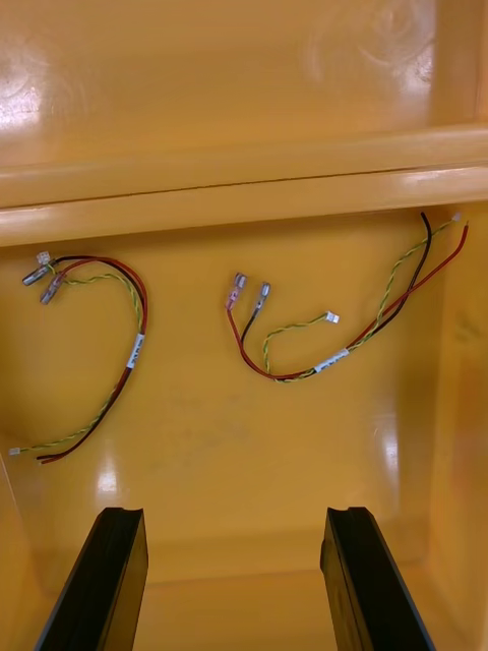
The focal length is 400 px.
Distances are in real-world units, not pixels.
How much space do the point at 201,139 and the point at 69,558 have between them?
311 mm

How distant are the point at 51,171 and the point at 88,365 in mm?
129

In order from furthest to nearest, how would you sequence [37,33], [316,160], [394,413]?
[394,413] → [37,33] → [316,160]

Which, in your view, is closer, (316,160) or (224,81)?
(316,160)

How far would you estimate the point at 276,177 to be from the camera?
16.4cm

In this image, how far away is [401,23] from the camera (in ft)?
0.673

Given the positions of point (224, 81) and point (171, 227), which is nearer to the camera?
point (171, 227)

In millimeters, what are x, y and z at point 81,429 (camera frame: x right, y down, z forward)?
(-103, 70, 268)

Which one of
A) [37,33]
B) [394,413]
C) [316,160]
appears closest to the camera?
[316,160]

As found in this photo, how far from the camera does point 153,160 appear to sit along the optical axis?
0.161 m

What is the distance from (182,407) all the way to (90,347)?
0.070 meters

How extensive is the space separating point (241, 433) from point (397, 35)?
0.815ft

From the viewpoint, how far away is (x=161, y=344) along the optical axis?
252 millimetres

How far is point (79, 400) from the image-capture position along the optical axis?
0.262 meters

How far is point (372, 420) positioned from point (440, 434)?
50 mm

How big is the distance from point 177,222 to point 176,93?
91 mm

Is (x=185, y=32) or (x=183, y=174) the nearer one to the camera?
(x=183, y=174)

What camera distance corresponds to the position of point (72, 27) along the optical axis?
0.200 meters

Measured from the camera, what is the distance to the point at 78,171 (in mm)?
162

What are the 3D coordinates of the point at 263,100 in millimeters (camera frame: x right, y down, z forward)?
(15, -120, 213)

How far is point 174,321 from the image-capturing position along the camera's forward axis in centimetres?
24.8

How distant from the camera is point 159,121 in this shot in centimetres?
21.5

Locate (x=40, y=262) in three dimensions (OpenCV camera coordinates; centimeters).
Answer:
(-10.6, -3.4, 21.6)
